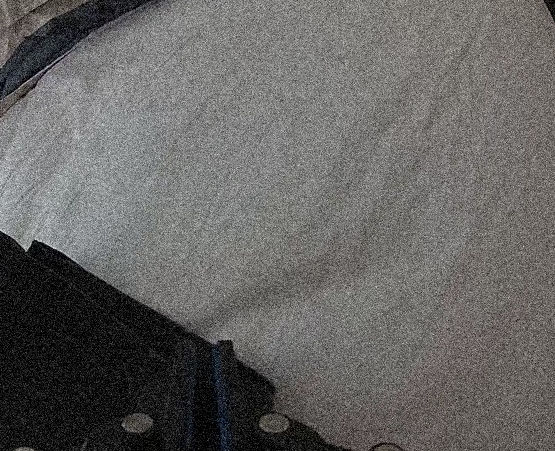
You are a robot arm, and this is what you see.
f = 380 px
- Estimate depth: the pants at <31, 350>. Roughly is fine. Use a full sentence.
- From the viewpoint of this photo, the pants at <31, 350> are 16 cm away.
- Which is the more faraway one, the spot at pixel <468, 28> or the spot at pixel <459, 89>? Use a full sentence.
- When the spot at pixel <468, 28> and the spot at pixel <459, 89> are compared by camera distance, the farther is the spot at pixel <468, 28>.
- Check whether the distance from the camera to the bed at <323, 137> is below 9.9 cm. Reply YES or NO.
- NO.
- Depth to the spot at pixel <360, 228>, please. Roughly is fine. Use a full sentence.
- The scene depth at the spot at pixel <360, 228> is 16 cm.
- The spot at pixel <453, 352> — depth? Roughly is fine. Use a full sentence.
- The distance from the camera to the spot at pixel <453, 352> comes out to 11 cm.
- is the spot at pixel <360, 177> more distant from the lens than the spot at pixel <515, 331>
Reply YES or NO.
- YES.
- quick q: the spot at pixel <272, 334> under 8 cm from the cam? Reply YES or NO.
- NO.
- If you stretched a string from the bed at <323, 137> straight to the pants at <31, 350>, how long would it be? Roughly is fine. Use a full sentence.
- The distance from the bed at <323, 137> to the pants at <31, 350> is 20 cm.
